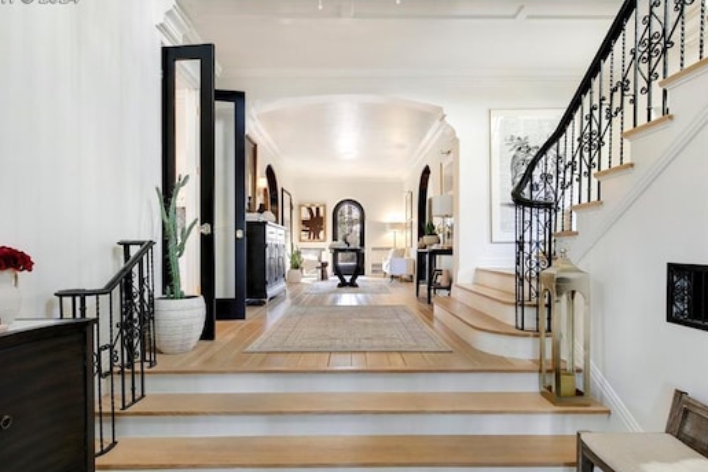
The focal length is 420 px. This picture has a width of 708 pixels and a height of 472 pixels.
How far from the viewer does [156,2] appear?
3332 mm

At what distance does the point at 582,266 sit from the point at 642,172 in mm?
704

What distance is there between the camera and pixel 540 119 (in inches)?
205

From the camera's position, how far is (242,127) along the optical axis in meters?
4.59

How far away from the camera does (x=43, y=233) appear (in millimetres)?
2146

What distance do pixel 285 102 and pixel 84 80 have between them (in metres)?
2.98

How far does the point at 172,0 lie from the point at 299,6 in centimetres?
99

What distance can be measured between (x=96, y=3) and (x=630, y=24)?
14.7ft

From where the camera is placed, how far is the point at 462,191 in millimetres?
5274

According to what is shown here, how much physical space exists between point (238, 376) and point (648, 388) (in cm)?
226

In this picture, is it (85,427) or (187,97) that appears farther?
(187,97)

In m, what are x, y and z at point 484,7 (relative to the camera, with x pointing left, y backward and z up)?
(-1.13, -3.71, 1.97)

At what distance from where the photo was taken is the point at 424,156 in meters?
8.63

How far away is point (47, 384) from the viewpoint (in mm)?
1510

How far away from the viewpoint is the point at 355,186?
12.6 m

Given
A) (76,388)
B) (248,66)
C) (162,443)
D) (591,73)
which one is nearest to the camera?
(76,388)

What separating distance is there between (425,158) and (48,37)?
23.1 ft

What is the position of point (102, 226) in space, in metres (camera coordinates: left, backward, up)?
(1.58, -2.62, 0.06)

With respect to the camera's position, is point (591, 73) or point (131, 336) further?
point (591, 73)

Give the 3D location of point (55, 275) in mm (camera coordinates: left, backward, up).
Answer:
(1591, -2217, -215)

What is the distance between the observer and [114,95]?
278 cm

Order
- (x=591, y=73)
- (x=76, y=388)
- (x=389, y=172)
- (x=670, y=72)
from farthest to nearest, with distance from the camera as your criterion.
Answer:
(x=389, y=172), (x=670, y=72), (x=591, y=73), (x=76, y=388)

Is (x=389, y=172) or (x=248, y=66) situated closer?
(x=248, y=66)
